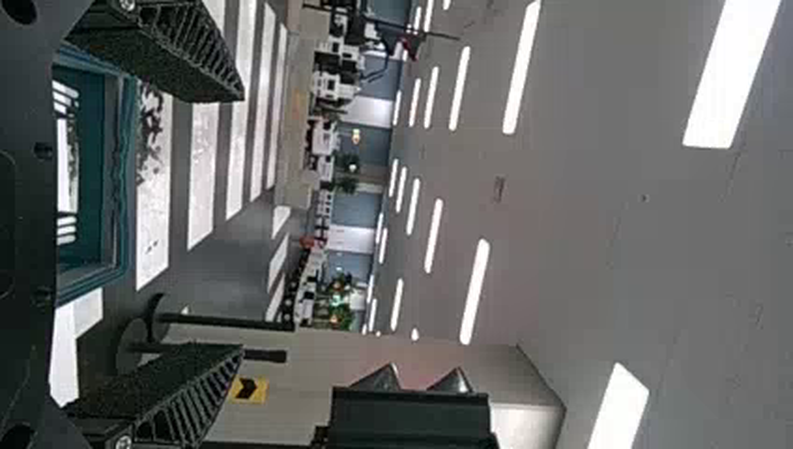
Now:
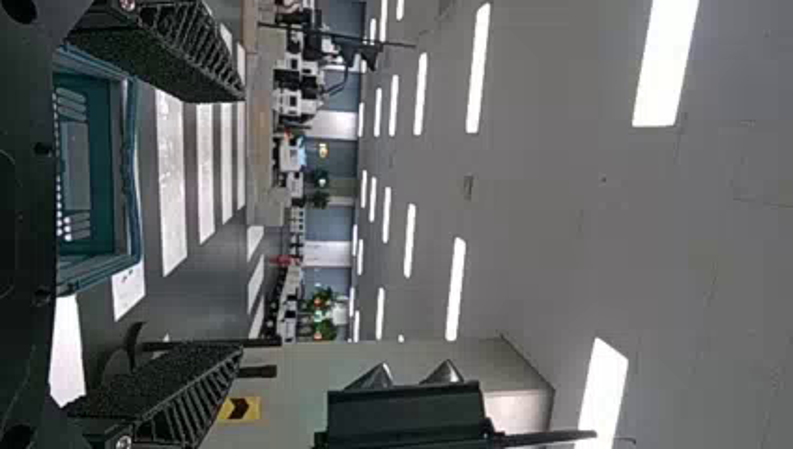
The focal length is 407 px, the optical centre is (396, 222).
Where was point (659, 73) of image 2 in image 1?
[720, 91]
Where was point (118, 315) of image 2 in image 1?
[140, 284]
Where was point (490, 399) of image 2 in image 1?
[499, 411]
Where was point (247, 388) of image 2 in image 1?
[256, 371]
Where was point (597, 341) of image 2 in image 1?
[617, 366]
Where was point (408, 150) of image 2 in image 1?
[441, 144]
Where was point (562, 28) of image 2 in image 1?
[616, 33]
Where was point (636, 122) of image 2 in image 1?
[688, 141]
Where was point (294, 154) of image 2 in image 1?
[327, 138]
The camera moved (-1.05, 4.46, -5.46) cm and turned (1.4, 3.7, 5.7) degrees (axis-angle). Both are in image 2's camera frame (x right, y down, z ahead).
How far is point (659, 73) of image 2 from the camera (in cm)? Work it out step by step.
In image 1: (720, 91)
Lens distortion: small
Without the rotation = (720, 91) rotated by (-1.4, -3.7, -5.7) degrees = (664, 79)
Shift in y = 79 - 73 = 6 px, too small to triangulate
Depth ≈ 194.4 cm
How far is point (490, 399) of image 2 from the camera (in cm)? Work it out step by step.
In image 1: (499, 411)
Lens distortion: small
Without the rotation = (499, 411) rotated by (-1.4, -3.7, -5.7) degrees = (491, 410)
Shift in y = 410 - 399 = 11 px
Pixels from centre = 410 - 222 = 188 px
Depth = (focal length · move down - pixels from centre · move ahead) / shift = (407 · 4.46 - 188 · (-5.46)) / 11 = (1815.22 - (-1026.48)) / 11 = 2841.7 / 11 = 258.3 cm
